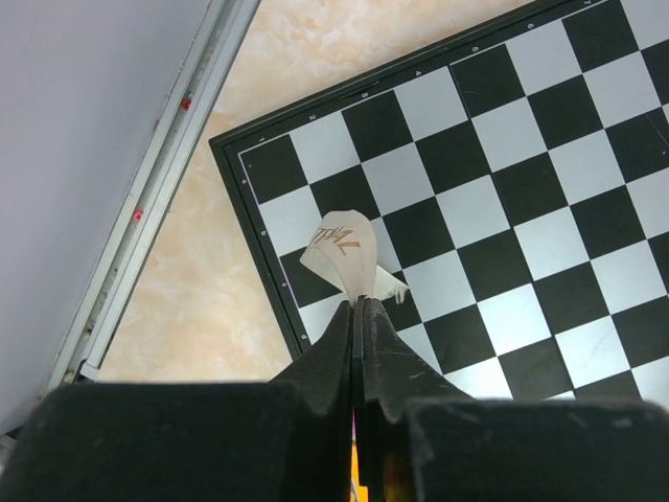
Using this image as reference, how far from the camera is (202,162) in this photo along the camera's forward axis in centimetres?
31.7

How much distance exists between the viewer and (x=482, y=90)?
0.879ft

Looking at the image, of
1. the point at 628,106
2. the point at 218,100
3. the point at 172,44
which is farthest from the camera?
the point at 172,44

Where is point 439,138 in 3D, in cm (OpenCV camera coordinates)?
(6.4, -6.9, 27.3)

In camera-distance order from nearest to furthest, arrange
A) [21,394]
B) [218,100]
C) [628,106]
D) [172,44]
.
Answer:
[628,106] → [218,100] → [172,44] → [21,394]

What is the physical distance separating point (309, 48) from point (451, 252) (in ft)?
0.540

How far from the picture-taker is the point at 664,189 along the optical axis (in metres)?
0.254

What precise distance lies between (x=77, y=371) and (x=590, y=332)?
373mm

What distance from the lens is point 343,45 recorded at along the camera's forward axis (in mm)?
299

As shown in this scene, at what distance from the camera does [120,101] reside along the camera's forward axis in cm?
32.2

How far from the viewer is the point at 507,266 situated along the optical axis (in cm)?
26.9

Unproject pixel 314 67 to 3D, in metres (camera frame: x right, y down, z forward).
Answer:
(-0.013, -0.123, 0.302)

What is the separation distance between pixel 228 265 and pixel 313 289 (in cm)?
6.8

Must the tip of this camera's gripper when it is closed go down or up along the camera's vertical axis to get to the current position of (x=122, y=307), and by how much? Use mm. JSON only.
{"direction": "down", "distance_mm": 24}

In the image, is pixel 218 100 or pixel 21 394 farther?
pixel 21 394

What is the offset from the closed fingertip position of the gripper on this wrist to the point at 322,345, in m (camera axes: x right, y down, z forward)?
(-0.012, 0.002, -0.045)

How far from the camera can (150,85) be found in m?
0.341

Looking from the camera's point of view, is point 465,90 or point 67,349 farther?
point 67,349

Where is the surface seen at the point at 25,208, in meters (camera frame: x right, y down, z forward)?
(-0.193, -0.026, 0.292)

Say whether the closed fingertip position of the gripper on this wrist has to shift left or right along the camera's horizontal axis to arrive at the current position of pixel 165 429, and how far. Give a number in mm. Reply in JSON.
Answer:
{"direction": "left", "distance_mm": 21}

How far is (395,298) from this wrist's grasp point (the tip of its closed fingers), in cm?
13.4

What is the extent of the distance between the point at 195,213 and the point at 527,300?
226 mm

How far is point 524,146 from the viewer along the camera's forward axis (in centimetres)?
26.5

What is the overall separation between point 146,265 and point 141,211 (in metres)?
0.067

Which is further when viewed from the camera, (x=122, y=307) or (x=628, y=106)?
(x=122, y=307)

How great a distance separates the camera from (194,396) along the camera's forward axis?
0.113 ft

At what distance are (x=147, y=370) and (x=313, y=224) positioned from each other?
0.163m
